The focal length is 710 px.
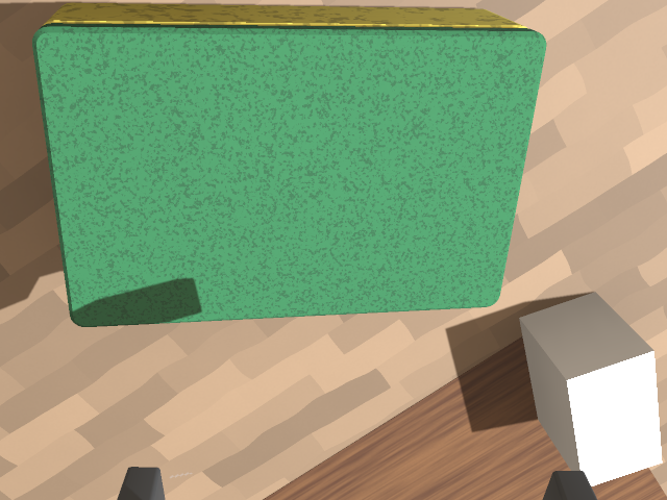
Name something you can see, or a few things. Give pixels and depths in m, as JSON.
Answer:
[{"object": "sponge", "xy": [282, 157], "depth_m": 0.158}, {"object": "block", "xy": [593, 388], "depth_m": 0.210}]

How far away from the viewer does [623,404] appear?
0.215 meters

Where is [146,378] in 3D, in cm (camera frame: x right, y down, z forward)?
(-5.9, 4.0, 22.0)

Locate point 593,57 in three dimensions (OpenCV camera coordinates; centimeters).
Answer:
(7.2, -5.3, 19.8)

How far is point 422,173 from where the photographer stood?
0.547ft

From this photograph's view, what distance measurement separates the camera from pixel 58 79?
0.142 meters

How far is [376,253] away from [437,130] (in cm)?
3.3

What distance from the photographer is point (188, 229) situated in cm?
16.2

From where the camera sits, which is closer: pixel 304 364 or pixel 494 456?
pixel 304 364

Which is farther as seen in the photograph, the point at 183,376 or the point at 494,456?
the point at 494,456

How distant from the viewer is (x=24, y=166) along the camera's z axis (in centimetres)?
18.3

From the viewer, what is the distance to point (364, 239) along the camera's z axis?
0.564 ft

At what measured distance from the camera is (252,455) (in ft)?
0.796

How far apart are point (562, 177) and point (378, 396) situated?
9.3cm

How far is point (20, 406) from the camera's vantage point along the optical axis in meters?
0.217

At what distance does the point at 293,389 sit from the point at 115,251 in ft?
0.303
